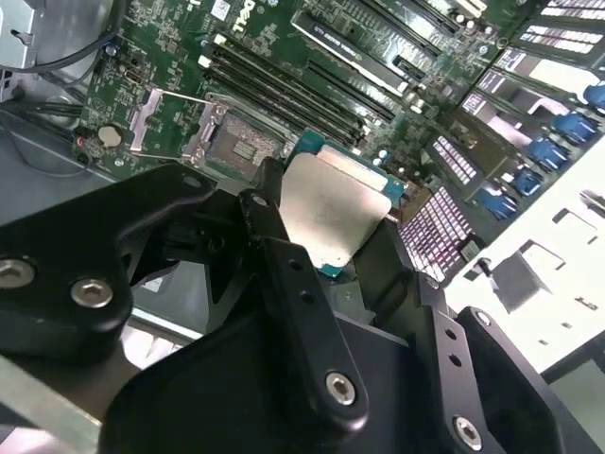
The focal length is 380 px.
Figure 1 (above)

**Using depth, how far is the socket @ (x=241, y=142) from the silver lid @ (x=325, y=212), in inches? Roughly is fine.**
9 inches.

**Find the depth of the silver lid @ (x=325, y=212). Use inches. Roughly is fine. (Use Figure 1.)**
6 inches.

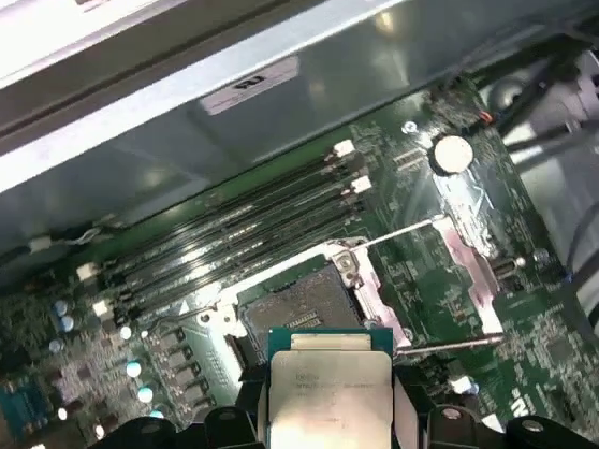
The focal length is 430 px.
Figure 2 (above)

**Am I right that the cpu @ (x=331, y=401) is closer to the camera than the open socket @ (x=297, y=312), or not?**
Yes.

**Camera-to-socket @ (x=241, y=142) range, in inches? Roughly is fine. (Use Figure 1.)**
14 inches.

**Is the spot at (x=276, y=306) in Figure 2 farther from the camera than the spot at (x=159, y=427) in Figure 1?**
Yes.

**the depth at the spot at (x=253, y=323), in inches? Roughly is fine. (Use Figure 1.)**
3 inches.

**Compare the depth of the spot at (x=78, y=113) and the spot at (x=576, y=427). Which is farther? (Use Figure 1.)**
The spot at (x=78, y=113).

